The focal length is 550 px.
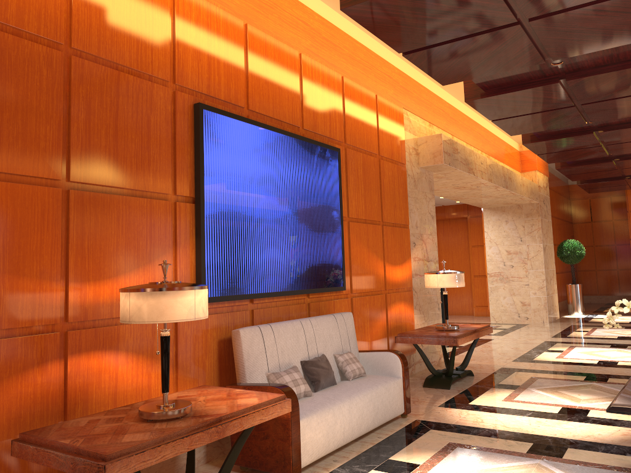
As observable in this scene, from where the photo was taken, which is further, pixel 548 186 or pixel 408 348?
pixel 548 186

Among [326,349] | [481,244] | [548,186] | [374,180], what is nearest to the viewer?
[326,349]

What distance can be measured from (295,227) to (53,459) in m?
2.82

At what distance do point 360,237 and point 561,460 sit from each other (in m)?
2.92

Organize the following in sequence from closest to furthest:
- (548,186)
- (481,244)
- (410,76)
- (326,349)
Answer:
(326,349) → (410,76) → (548,186) → (481,244)

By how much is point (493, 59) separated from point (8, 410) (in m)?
4.76

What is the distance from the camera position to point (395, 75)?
7.19 meters

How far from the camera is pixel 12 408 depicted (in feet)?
9.05

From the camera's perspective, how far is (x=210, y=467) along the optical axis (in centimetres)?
378

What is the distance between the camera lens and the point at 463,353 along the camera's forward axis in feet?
27.7

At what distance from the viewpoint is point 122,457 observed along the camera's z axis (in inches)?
89.7

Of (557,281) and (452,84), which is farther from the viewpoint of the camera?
(557,281)

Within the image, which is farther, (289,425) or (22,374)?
(289,425)

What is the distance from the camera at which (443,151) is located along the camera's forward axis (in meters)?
7.50

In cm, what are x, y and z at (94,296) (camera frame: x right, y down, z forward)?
(-129, 48, 320)

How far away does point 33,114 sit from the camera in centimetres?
299

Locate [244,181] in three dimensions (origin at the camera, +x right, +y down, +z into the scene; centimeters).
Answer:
(-56, -26, 433)

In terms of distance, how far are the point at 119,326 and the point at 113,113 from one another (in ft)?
4.32

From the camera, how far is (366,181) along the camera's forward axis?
6.20 metres

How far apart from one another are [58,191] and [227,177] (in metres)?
1.35

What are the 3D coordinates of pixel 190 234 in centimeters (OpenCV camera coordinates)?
(-89, 14, 387)

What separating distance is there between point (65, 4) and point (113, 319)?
74.9 inches

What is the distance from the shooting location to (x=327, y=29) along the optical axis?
19.0 feet
